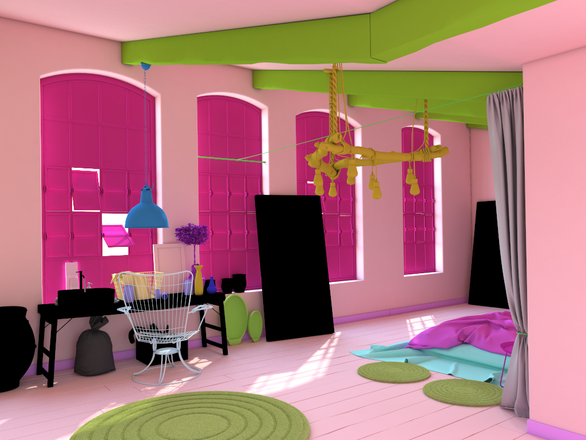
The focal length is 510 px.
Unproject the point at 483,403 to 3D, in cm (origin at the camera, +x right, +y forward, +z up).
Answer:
(175, 466, -162)

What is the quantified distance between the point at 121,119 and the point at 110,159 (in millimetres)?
571

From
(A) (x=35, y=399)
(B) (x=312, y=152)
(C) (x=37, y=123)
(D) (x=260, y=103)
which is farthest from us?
(B) (x=312, y=152)

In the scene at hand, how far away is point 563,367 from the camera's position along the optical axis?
3.81 meters

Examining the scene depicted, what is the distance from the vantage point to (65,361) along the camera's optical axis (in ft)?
20.1

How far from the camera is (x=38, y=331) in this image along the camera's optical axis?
236 inches

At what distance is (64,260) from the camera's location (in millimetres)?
6374

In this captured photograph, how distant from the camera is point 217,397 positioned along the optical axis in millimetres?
4844

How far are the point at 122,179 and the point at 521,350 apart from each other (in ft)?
17.1

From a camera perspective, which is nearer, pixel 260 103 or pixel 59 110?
pixel 59 110

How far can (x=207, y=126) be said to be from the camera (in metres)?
7.61

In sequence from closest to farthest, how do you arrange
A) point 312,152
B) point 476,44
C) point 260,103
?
point 476,44 < point 260,103 < point 312,152

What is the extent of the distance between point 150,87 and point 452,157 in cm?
670

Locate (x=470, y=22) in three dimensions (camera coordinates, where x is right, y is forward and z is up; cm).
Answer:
(89, 255, 102)

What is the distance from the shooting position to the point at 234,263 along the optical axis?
7.85 m

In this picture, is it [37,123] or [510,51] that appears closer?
[510,51]

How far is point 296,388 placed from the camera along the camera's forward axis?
5.25 m

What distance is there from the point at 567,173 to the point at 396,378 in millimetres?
2792

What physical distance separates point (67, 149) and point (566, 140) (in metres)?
5.56

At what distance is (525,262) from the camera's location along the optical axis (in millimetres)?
4153

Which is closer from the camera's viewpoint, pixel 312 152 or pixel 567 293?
pixel 567 293

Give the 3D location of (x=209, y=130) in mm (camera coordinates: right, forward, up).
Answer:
(-1250, 7621, 1433)

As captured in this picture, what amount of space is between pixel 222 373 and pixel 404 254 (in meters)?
5.47
